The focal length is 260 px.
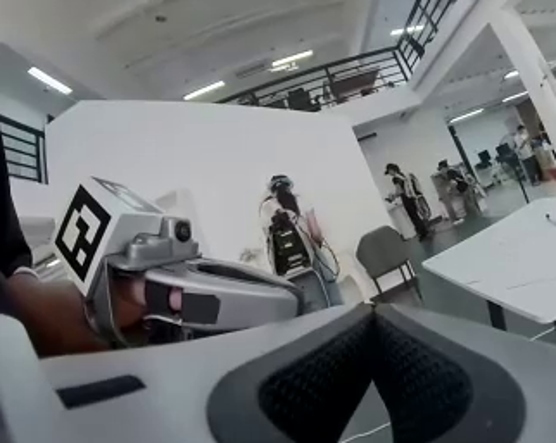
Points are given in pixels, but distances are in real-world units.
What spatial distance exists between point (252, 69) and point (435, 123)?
17.789 feet

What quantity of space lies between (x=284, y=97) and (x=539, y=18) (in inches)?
179.29

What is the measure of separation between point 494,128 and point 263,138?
17.622 feet

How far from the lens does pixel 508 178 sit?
13.083ft

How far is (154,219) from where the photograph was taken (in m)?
0.226

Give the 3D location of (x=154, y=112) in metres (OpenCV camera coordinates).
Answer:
(-1.512, -1.198, 3.013)

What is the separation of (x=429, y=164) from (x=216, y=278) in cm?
546.8

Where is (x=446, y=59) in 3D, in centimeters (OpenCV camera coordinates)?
(220.9, -229.5, 266.6)

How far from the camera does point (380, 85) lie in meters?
4.362

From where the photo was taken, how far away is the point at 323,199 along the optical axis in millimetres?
2730

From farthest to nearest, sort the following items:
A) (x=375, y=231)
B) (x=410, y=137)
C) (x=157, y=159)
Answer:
(x=410, y=137)
(x=157, y=159)
(x=375, y=231)

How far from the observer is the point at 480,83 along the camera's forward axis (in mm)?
3734

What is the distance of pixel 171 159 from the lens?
2.971 meters

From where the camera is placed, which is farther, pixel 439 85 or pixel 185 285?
pixel 439 85

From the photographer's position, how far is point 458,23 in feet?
6.614

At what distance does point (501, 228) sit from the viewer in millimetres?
813

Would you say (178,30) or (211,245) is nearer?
(211,245)

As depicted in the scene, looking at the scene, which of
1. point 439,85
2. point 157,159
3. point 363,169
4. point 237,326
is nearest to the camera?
point 237,326

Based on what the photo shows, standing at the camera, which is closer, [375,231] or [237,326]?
[237,326]

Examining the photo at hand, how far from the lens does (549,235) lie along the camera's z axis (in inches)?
20.03

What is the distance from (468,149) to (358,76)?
304.2 cm

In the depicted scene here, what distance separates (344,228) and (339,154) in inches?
32.06

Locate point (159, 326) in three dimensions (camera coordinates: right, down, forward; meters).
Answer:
(-0.091, 0.078, 0.200)
